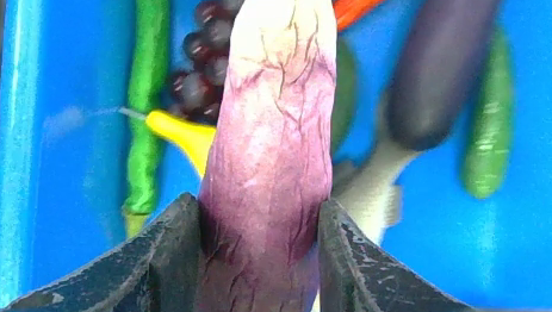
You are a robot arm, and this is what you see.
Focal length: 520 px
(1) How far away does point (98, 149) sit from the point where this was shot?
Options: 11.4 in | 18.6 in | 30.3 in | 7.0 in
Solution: 11.4 in
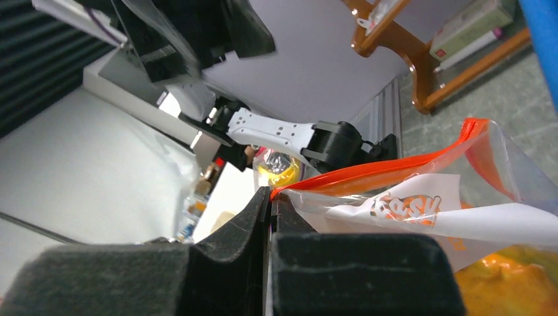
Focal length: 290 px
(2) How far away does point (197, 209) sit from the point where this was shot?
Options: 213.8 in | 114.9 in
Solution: 114.9 in
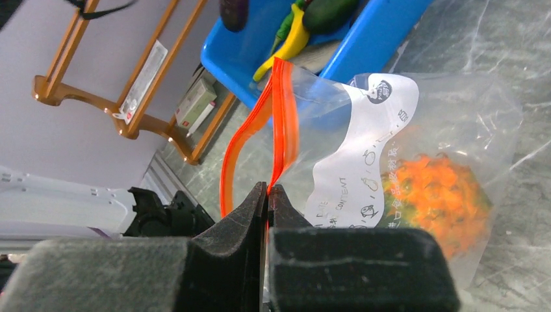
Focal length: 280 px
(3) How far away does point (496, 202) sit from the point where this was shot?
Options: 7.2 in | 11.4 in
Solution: 11.4 in
